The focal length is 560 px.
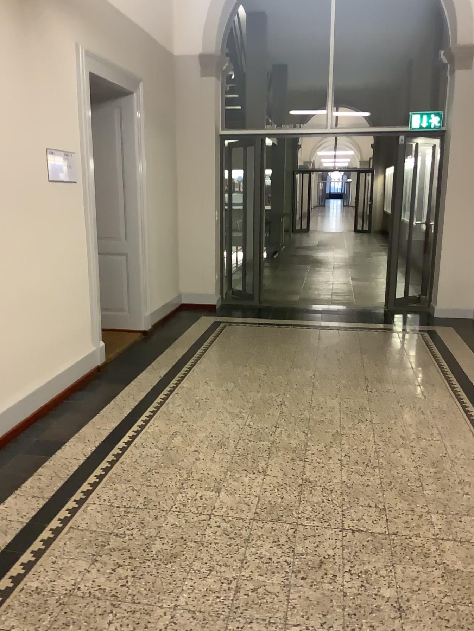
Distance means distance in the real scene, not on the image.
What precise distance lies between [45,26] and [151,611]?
11.5 feet

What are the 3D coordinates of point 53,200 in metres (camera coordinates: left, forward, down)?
(1.25, 3.80, -0.79)

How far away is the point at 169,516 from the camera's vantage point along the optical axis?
2.59 m

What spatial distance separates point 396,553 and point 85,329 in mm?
2938

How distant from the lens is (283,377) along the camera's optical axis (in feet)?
14.7

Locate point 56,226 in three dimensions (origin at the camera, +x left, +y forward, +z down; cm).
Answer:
(125, 386, -61)

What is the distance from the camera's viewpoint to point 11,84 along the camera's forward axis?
325 cm

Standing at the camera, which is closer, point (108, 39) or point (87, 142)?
point (87, 142)

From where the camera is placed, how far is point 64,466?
3039mm

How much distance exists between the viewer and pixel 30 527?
2497 mm

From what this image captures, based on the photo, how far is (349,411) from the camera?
3.82 metres

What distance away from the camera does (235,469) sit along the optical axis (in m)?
3.04

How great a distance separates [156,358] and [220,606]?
9.78ft

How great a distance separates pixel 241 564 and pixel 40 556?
82 centimetres

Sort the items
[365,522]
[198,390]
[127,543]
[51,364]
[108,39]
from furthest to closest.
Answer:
[108,39] → [198,390] → [51,364] → [365,522] → [127,543]

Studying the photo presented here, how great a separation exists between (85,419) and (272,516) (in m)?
1.58

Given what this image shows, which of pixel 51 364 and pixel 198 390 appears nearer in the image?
pixel 51 364

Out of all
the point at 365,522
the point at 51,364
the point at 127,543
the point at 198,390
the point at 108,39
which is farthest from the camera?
the point at 108,39

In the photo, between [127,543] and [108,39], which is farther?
[108,39]

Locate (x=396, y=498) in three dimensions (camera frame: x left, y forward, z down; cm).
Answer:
(-78, 275, 89)

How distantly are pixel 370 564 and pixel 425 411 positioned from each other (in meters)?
1.73

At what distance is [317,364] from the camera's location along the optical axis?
4.80 meters

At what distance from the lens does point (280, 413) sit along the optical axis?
3.78 m
